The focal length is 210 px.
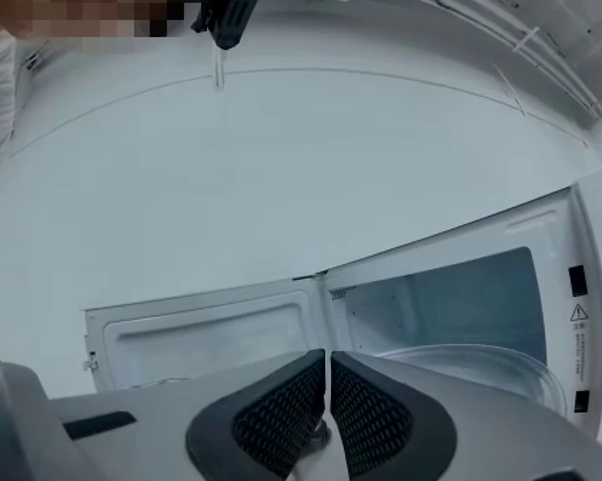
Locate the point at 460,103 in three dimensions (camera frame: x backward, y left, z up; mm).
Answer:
(-1113, -1073, 968)

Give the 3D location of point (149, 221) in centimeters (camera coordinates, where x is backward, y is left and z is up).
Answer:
(-76.7, 59.4, 7.3)

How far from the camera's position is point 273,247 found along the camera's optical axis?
78.9cm

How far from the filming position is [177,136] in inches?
33.59

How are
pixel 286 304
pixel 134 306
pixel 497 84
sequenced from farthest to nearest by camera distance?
pixel 497 84 > pixel 286 304 > pixel 134 306

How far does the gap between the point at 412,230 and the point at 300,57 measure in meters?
1.14

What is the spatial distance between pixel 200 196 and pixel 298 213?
38.8cm

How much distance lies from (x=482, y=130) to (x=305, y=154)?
1.28 m

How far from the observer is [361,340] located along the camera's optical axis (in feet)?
1.20

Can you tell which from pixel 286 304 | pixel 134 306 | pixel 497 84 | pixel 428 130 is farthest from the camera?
pixel 497 84

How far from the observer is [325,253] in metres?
0.80

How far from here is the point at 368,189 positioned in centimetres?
87.4

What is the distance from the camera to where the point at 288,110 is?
3.050 feet

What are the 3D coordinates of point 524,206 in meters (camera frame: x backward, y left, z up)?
(-0.109, -0.162, 0.026)

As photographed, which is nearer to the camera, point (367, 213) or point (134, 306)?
point (134, 306)

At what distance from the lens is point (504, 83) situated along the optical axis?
1.34m

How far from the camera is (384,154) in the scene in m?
0.92

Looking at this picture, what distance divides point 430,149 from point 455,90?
30.31 inches

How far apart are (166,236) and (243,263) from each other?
318mm

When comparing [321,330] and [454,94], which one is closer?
[321,330]

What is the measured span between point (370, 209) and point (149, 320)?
0.81m

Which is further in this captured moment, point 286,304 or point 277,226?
point 277,226

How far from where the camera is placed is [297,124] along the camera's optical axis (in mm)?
914
